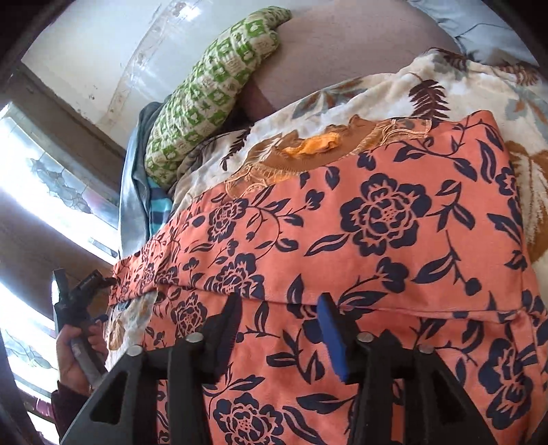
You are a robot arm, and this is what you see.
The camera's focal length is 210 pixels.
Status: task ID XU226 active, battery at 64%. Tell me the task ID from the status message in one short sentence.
The task ID is XU226.

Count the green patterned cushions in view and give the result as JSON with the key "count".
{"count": 1}

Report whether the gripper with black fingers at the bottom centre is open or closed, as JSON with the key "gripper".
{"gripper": "open"}

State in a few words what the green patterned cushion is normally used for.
Resting or leaning on

What's the camera-distance offset of pixel x=172, y=303 beyond pixel x=223, y=325? Tell me briefly.
Roughly 6.8 inches farther from the camera.

